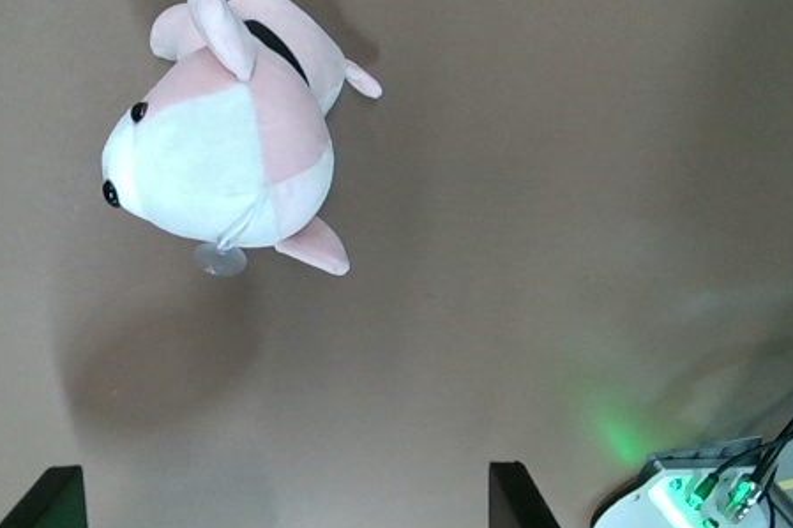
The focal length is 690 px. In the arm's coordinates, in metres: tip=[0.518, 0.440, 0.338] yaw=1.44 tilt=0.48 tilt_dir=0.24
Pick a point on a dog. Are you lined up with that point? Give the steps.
Dog: at (226, 152)
Going straight down, the gripper lands at: (231, 150)
Gap right in the image ~ -0.002 m
Gap up in the image ~ -0.001 m
Image right, in the arm's axes = (cos(yaw), sin(yaw)) = (cos(1.44), sin(1.44)) = (0.130, 0.991)
Image up, in the arm's axes = (-sin(yaw), cos(yaw)) = (-0.991, 0.130)
Move = gap right * image right + gap up * image up = -0.002 * (0.130, 0.991) + (-0.001) * (-0.991, 0.130) = (0.001, -0.002) m
Target = tip + move = (0.518, 0.440) + (0.001, -0.002) = (0.519, 0.438) m
Distance to move = sqrt(0.001**2 + (-0.002)**2) = 0.002 m
Lined up (within 0.02 m)? 0.002 < 0.02, so yes
